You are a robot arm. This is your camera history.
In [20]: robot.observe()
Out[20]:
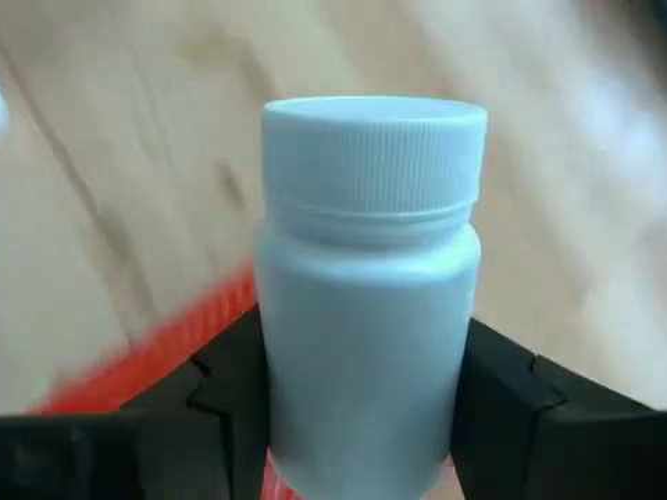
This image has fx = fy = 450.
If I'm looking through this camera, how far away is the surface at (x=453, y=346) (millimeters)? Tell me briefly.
Estimated at 74 mm.

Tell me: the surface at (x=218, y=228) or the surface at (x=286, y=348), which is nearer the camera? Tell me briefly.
It's the surface at (x=286, y=348).

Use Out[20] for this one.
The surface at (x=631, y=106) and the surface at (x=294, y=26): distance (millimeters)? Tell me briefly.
Somewhere around 219 mm.

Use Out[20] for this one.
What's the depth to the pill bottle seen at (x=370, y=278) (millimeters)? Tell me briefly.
62 mm, roughly.

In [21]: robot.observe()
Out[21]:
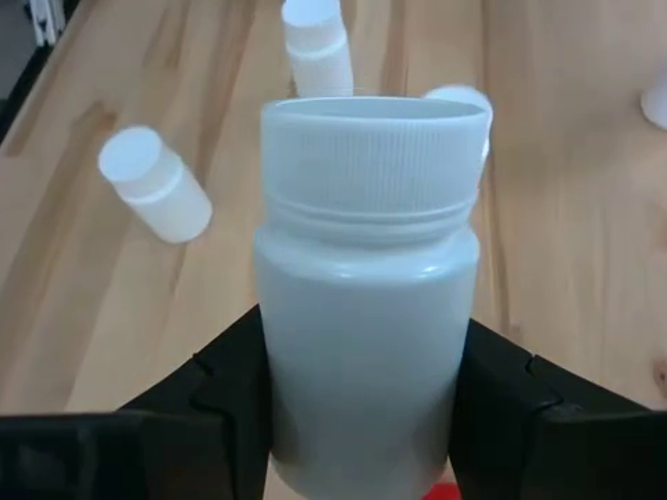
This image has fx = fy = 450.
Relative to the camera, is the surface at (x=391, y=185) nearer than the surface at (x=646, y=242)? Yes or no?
yes

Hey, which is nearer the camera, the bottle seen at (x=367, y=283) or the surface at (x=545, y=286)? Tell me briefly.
The bottle seen at (x=367, y=283) sits closer.

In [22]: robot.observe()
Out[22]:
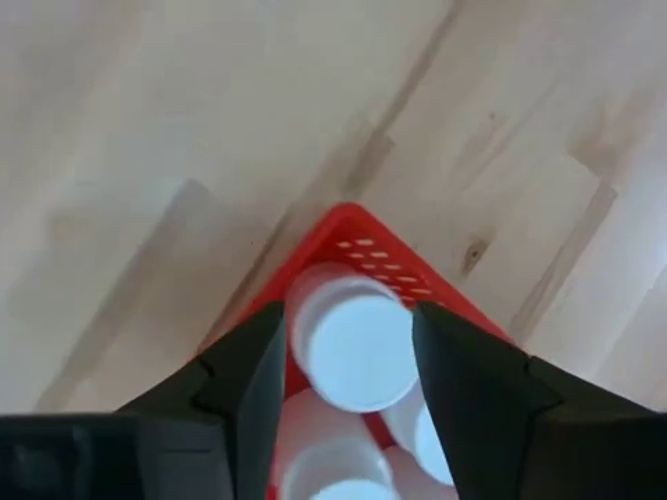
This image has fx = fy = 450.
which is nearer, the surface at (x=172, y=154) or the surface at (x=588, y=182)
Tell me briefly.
That would be the surface at (x=172, y=154).

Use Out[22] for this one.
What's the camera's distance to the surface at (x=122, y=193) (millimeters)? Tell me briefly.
Approximately 183 mm.

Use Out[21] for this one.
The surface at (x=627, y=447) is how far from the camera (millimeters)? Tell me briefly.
45 mm, roughly.

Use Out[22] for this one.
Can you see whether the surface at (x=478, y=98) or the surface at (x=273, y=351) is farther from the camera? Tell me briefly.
The surface at (x=478, y=98).

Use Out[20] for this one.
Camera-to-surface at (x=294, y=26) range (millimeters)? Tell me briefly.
It's 267 mm away.

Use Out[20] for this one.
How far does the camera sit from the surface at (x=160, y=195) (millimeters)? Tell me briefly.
It's about 241 mm away.

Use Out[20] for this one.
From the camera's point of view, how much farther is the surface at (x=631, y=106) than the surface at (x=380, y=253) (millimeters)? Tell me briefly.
Estimated 230 mm.

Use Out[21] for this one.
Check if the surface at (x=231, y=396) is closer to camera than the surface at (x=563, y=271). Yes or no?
yes

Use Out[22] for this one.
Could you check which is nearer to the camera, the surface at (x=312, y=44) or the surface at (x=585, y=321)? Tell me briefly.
Going with the surface at (x=312, y=44).

